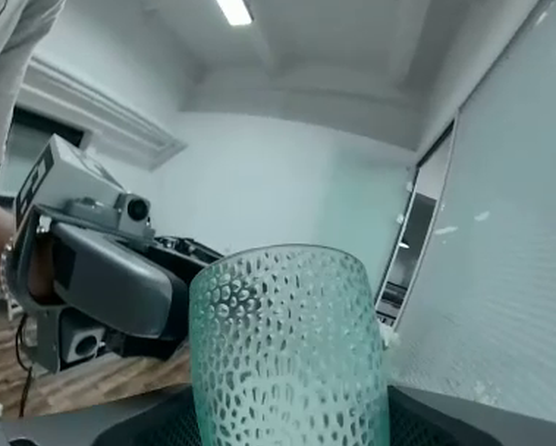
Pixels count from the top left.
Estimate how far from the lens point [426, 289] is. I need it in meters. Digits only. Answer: 0.91
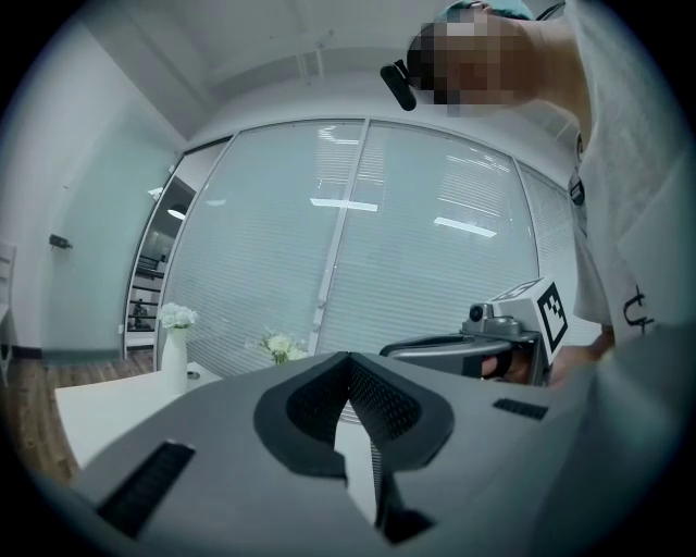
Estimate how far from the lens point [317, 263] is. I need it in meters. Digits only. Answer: 0.68
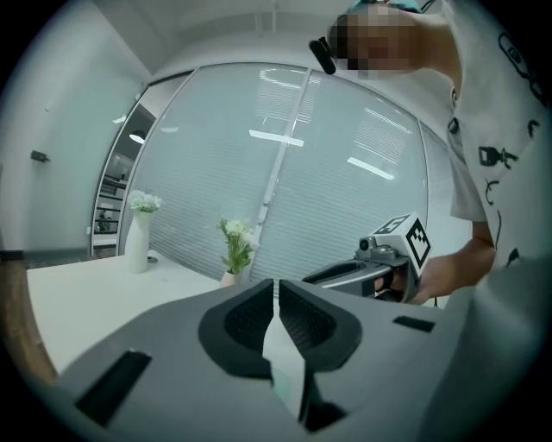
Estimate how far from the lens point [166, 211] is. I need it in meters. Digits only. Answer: 0.64
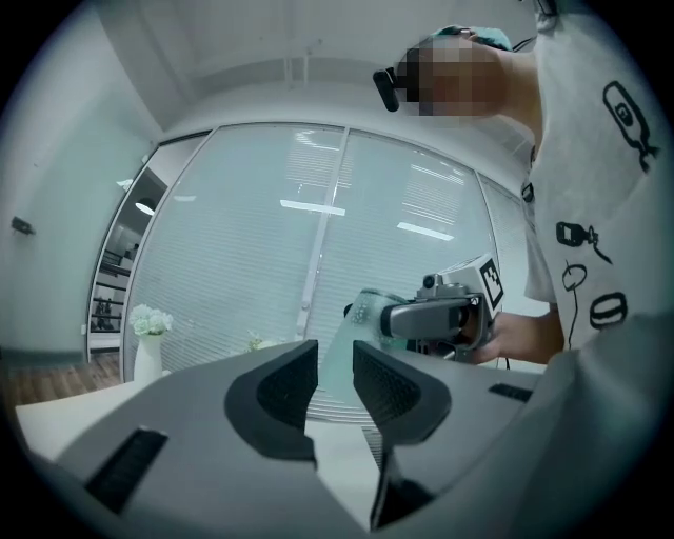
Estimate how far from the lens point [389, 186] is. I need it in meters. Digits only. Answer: 0.80
